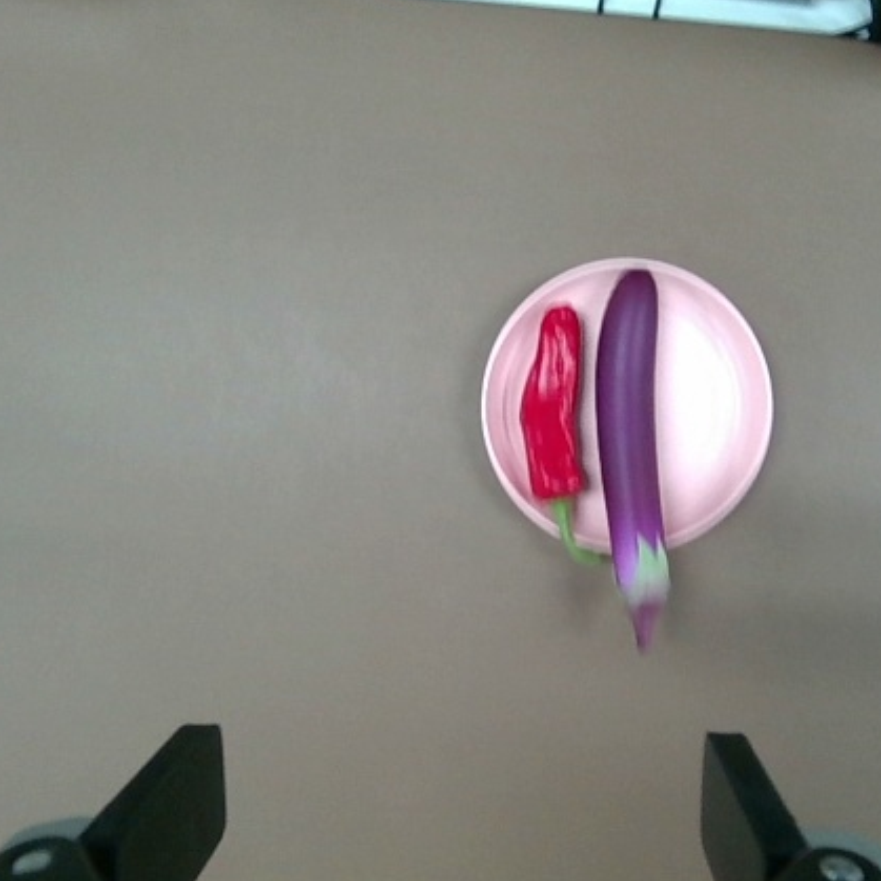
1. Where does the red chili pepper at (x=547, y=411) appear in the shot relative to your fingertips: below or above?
above
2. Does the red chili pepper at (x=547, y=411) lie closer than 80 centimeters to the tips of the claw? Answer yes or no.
yes
